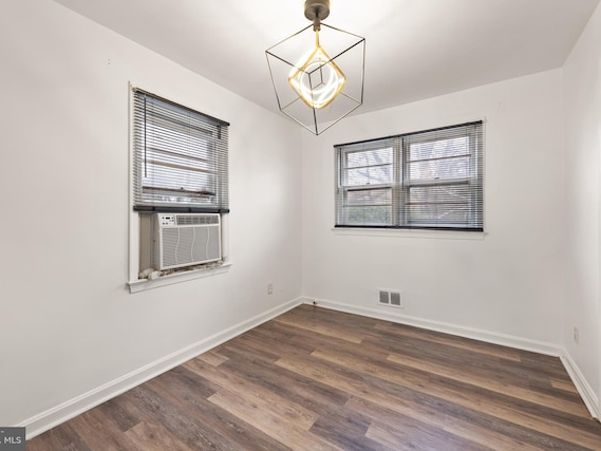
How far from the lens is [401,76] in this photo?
2.57 m

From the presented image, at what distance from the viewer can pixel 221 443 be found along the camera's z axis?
4.98 ft

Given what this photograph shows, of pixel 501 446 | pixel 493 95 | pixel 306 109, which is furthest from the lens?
pixel 306 109

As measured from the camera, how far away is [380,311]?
3354 mm

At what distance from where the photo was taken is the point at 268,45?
6.81 ft

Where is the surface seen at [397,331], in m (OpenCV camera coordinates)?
(1.00, 1.10, 3.01)

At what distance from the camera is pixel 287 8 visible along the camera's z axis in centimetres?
171

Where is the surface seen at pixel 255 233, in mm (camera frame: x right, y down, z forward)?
(-508, 93, 3126)

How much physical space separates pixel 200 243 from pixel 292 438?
1.57 m

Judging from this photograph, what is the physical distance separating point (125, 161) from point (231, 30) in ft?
3.79

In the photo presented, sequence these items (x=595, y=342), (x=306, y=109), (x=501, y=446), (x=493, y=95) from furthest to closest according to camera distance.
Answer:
(x=306, y=109) > (x=493, y=95) > (x=595, y=342) > (x=501, y=446)

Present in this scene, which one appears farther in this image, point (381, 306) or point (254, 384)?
point (381, 306)

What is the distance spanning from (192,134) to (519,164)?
291 centimetres

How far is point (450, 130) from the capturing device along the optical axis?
295cm

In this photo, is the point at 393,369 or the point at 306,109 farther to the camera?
the point at 306,109

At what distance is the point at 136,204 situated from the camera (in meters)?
2.01

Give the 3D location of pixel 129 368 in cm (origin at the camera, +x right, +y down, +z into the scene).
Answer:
(-122, 101, 198)

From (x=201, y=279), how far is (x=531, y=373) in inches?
108

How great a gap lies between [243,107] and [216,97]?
370 millimetres

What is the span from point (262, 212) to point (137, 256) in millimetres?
1460

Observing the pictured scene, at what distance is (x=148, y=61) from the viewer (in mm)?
2086

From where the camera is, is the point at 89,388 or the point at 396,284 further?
the point at 396,284

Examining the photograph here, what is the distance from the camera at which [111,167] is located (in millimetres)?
1876
